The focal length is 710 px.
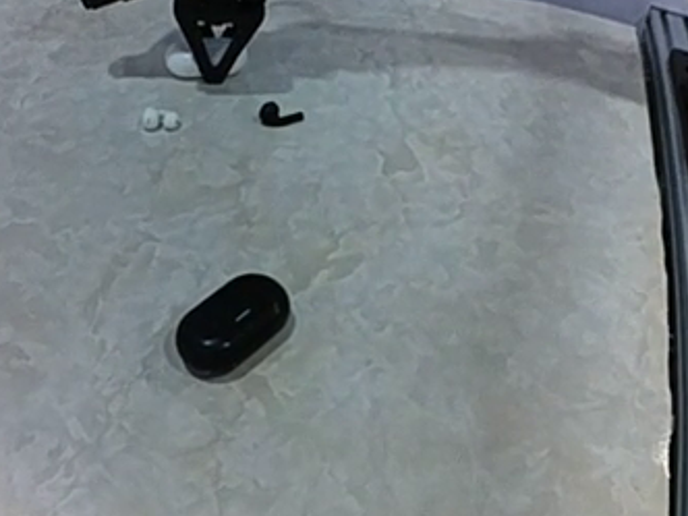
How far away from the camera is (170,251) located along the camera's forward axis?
1.356ft

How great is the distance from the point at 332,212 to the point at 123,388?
175mm

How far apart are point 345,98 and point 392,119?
0.04 metres

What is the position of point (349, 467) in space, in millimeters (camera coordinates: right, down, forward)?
(3, 99, 323)

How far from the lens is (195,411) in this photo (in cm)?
33.8

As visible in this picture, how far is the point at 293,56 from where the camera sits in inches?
22.87

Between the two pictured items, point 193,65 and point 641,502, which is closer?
point 641,502

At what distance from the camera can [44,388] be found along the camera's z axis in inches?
13.36

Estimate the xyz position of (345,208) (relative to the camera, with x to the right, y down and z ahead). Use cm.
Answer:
(0.1, -3.2, 45.0)

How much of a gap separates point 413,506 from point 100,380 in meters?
0.17

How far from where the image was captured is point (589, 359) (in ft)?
1.23

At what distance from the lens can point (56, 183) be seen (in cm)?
45.2

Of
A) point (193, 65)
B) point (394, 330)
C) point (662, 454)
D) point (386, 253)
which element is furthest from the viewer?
point (193, 65)

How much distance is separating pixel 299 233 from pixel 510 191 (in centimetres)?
14.9

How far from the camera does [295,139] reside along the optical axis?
0.50 metres

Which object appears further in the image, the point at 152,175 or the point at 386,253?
the point at 152,175

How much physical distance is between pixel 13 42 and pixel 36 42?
2.5 centimetres

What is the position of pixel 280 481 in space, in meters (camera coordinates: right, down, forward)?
(-0.029, 0.104, 0.315)

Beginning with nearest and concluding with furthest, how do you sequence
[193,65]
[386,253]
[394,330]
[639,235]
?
[394,330] < [386,253] < [639,235] < [193,65]

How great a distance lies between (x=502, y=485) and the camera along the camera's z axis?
1.046 feet

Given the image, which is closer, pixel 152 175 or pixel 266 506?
pixel 266 506

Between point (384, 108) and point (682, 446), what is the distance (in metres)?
0.33

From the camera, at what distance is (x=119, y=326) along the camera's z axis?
37.1cm
